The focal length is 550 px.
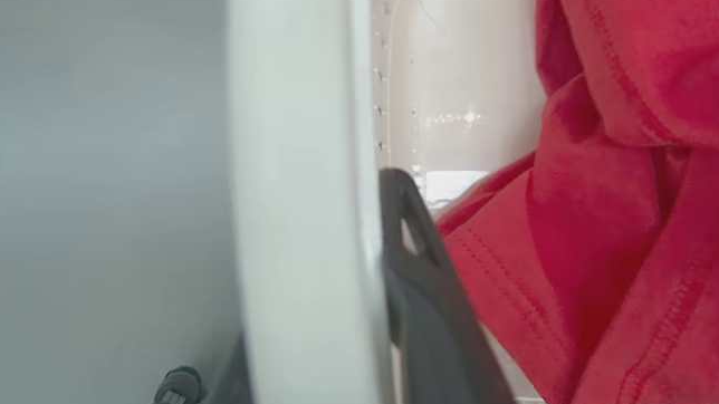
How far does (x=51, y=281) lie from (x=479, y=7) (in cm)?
30.1

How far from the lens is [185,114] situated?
337mm

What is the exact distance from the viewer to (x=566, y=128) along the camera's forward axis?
6.96 inches

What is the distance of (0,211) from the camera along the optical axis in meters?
0.33

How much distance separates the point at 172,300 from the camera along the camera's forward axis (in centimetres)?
36.9

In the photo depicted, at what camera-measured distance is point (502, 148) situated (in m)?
0.21

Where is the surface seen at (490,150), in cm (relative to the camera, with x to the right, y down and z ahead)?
(5.1, -2.0, 20.8)

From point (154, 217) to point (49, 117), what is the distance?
0.288 ft

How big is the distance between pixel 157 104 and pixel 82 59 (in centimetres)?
5.4

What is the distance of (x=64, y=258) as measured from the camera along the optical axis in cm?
33.6

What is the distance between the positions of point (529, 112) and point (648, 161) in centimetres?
5.2

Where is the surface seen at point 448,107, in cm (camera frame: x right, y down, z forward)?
(3.5, -3.7, 21.0)

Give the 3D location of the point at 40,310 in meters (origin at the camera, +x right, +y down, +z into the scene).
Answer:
(-0.202, 0.069, 0.344)

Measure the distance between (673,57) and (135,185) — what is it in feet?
0.97

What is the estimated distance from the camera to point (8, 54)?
323 millimetres

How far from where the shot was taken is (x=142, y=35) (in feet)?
1.09

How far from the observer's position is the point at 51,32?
1.065ft

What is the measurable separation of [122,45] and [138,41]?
10 millimetres
